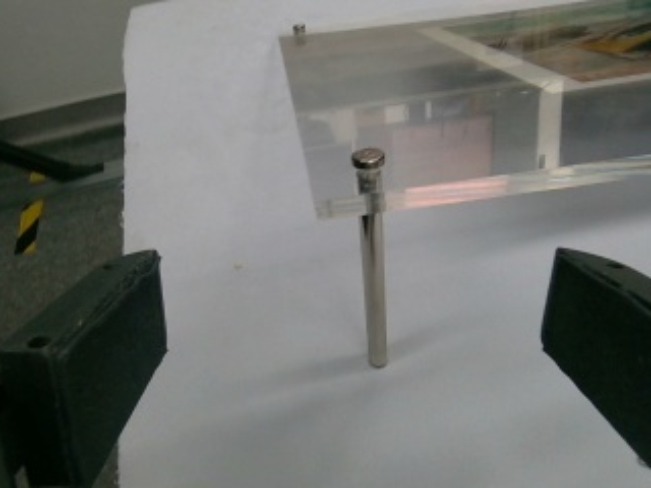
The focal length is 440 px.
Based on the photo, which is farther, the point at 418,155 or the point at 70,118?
the point at 70,118

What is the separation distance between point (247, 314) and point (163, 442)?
5.0cm

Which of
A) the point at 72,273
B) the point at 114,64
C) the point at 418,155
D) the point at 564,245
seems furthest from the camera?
the point at 114,64

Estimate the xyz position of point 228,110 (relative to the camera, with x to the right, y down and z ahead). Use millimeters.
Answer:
(-55, -76, 250)

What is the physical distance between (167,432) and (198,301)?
0.157 ft

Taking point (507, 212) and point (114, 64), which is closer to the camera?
point (507, 212)

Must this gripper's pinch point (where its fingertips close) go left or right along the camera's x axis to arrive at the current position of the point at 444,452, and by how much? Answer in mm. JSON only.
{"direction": "right", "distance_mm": 29}

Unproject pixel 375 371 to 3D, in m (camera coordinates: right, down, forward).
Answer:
(0.016, 0.041, 0.143)

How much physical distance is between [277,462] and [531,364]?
0.084m

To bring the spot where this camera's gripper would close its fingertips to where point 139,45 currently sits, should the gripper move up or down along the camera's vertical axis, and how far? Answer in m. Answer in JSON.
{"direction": "up", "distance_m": 0.153}

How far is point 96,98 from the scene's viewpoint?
126.0cm

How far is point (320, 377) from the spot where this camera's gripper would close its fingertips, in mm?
46

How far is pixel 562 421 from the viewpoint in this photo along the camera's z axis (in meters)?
0.129

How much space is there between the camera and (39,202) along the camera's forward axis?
1.127 meters

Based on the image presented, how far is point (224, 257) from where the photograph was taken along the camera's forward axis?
17.9cm

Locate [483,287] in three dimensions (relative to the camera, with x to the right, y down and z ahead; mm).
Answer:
(57, 16, 161)

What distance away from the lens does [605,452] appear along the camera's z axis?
0.123 metres

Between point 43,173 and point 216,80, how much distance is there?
3.617 ft

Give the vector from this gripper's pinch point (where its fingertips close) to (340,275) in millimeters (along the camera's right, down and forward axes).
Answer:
(1, 4, 55)

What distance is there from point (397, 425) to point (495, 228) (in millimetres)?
90

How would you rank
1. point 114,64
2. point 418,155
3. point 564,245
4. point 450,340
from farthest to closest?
point 114,64 > point 418,155 > point 564,245 > point 450,340

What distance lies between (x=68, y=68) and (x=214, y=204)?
4.097ft

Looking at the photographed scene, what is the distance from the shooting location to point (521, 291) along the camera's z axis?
0.159m

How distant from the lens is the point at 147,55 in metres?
0.304

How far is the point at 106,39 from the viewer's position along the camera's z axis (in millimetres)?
1159

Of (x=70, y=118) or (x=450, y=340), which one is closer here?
(x=450, y=340)

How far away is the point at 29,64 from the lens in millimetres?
1106
